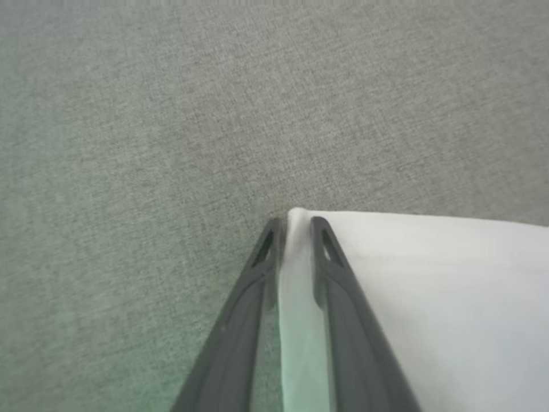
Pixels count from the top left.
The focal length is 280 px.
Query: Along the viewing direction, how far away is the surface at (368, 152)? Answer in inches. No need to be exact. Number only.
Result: 4
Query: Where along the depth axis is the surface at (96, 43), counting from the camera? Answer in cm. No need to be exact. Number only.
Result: 13
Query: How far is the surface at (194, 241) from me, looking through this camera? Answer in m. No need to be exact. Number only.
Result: 0.10
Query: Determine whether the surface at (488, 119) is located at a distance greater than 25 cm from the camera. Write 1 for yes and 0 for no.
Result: 0
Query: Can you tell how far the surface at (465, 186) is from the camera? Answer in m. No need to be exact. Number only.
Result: 0.10
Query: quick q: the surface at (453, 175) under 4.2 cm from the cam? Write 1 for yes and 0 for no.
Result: 0
